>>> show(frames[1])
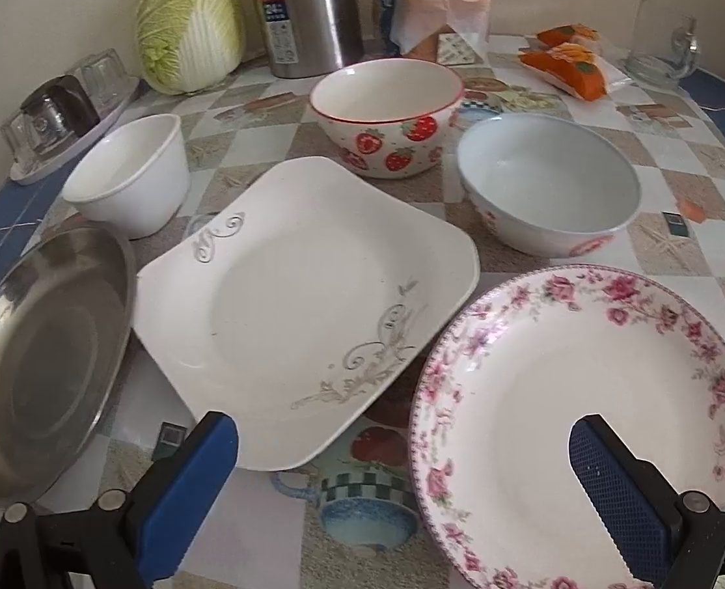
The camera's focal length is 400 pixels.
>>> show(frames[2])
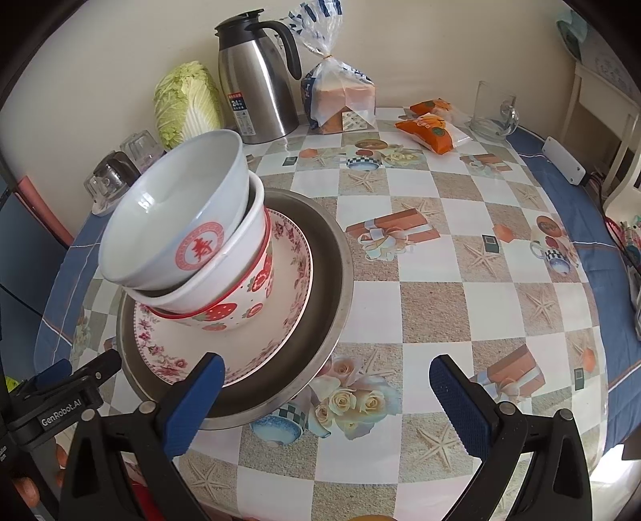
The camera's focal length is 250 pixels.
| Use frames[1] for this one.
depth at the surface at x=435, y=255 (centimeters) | 22 |
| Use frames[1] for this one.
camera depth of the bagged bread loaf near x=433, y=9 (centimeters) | 34 |
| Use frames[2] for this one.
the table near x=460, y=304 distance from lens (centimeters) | 21 |
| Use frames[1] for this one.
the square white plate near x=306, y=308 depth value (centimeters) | 23 |
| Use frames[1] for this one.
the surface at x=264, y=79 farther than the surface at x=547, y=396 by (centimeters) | 28 |
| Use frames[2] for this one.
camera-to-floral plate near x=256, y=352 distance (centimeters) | 17 |
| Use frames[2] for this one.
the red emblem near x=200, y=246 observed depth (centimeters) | 10 |
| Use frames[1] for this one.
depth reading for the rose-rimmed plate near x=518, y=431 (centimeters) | 17 |
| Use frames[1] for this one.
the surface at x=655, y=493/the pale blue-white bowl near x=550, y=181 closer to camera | surface at x=655, y=493 |
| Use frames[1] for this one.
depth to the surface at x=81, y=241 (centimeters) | 28 |
